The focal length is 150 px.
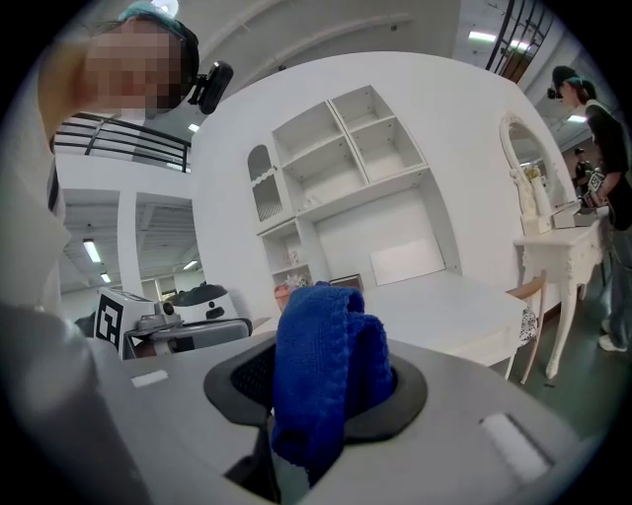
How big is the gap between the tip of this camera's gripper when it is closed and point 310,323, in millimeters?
47

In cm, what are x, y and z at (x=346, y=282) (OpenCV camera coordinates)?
(16.5, 14.5, 82.1)

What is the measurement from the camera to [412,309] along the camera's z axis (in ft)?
1.472

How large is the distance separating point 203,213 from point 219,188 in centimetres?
41.4

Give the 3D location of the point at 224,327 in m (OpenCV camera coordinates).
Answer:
(-0.097, 0.075, 0.134)

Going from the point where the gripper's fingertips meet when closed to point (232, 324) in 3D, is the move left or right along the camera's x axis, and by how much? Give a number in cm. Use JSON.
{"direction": "left", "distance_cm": 8.4}

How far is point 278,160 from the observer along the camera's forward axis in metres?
0.778

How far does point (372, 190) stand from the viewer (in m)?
0.693

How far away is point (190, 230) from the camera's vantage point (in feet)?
8.087

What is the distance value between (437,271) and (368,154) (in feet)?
2.724

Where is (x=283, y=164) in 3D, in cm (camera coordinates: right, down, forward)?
(-20.2, -57.1, 82.2)

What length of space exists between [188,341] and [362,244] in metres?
0.908

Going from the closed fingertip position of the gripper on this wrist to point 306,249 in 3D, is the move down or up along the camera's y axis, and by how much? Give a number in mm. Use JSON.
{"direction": "up", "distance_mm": 95}

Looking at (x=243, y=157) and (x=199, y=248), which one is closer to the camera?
(x=243, y=157)

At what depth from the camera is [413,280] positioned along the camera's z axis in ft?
2.410

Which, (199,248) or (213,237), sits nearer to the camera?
(213,237)

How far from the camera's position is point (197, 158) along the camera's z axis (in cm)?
159.5

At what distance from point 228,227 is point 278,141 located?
0.948 meters

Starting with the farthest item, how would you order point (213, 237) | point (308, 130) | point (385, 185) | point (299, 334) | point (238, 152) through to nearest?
point (213, 237) → point (238, 152) → point (308, 130) → point (385, 185) → point (299, 334)

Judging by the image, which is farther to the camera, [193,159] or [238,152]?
[193,159]

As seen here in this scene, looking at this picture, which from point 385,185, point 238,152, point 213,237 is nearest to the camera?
point 385,185

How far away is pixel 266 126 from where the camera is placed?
1096 millimetres

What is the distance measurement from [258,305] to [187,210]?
196.8cm

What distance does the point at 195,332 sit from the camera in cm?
11.6

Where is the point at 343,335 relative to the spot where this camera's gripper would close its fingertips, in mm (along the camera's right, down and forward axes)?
(18, -20, -49)

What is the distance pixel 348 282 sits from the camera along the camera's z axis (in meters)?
0.817

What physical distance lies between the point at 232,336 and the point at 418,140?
36.74 inches
